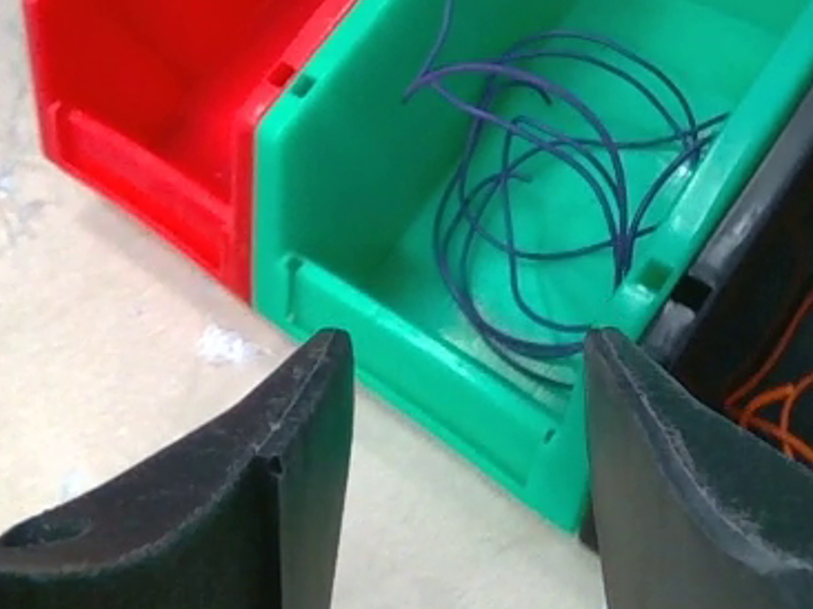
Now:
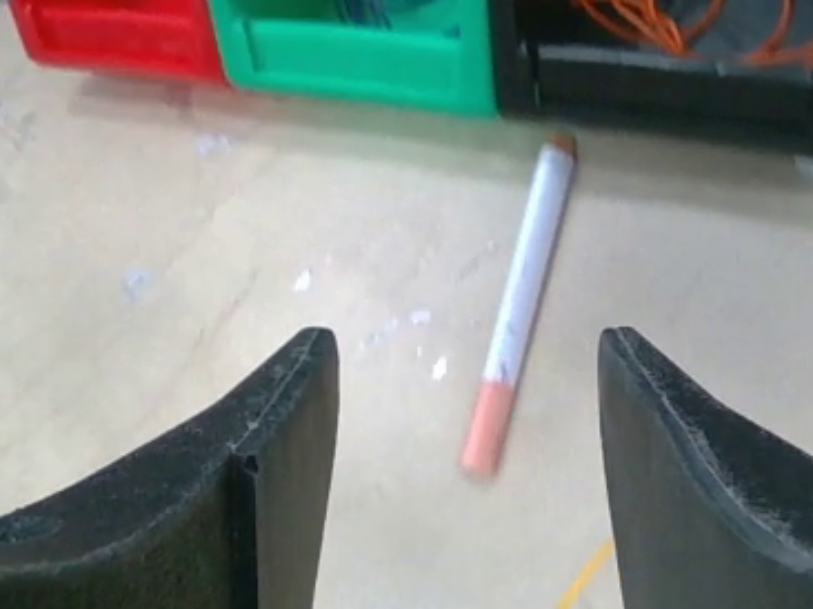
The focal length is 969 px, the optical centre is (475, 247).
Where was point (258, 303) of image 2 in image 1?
hidden
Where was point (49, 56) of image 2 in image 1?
[64, 164]
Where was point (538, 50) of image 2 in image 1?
hidden
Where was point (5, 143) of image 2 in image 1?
[0, 225]
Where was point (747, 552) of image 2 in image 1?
on the gripper
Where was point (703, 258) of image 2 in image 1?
out of view
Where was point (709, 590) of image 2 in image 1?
on the gripper
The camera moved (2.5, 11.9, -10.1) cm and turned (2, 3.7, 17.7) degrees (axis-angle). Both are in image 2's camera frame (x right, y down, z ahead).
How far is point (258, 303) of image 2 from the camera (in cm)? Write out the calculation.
Match in image 1: hidden, so can't triangulate
Depth by eye ≈ 38.6 cm
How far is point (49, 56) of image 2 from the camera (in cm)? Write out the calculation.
Match in image 1: (64, 164)
Lens distortion: small
With the camera's turn undone = (64, 164) rotated by (-2, -3.7, -17.7) degrees = (-12, 338)
Disparity in y = 338 - 56 = 282 px
Pixels from centre = 338 - 247 = 91 px
Depth = (focal length · move down - pixels from centre · move ahead) / disparity = (969 · 11.9 - 91 · (-10.1)) / 282 = (11531.1 - (-919.1)) / 282 = 12450.2 / 282 = 44.1 cm
